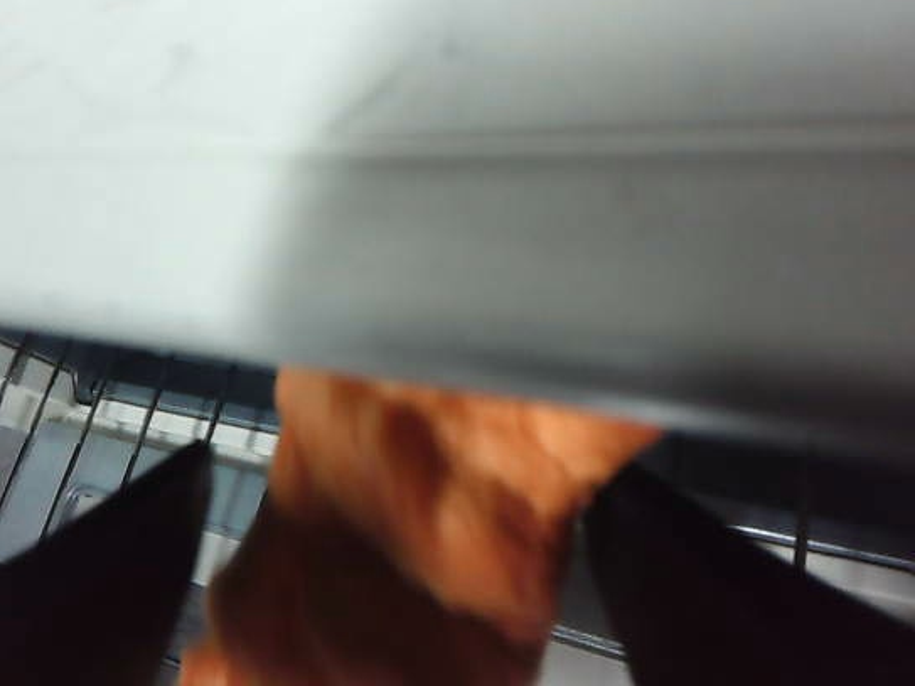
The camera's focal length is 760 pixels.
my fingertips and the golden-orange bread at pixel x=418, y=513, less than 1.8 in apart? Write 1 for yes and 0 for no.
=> 1
